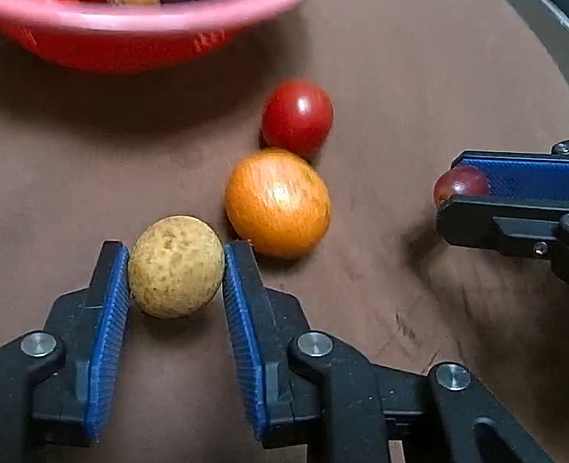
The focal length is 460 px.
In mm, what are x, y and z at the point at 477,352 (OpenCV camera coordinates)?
(83, 53, 179)

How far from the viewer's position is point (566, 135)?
28.7cm

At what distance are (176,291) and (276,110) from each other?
0.288 feet

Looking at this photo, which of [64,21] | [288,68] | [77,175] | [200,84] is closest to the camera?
[64,21]

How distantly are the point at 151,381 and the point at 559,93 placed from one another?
35.2cm

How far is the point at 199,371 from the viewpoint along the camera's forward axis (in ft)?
0.465

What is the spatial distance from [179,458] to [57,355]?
0.236 ft

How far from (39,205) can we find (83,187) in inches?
0.69

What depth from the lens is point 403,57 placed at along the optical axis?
256 mm

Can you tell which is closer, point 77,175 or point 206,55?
point 77,175

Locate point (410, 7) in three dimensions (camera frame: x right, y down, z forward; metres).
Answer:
(0.097, -0.152, 0.293)

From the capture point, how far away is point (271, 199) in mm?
148

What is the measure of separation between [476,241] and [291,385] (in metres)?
0.099

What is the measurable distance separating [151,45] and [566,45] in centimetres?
193.7

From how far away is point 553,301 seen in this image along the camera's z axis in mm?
208

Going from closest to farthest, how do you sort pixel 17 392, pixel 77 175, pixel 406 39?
1. pixel 17 392
2. pixel 77 175
3. pixel 406 39

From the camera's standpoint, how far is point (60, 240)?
0.143 m

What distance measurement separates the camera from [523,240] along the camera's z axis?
134mm

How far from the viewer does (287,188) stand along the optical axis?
0.150 m

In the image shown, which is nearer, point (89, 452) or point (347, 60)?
point (89, 452)

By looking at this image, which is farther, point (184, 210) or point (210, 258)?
point (184, 210)

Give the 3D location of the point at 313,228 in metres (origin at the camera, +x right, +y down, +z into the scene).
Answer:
(0.010, -0.001, 0.155)

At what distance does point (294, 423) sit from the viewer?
75 mm
